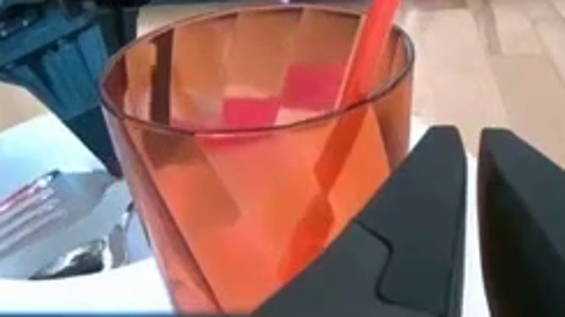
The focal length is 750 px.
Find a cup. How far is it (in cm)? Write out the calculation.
Location: (255, 167)
Opposite edges: (132, 194), (411, 101)
Size in pixels = √((411 - 132)² + (194 - 101)²) = 294 px
Actual size ≈ 7.4 cm
Distance = focal length × actual size / size in pixels = 750 × 7.4 / 294 = 18.9 cm
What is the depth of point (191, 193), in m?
0.179
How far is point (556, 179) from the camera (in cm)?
8.8
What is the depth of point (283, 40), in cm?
24.4
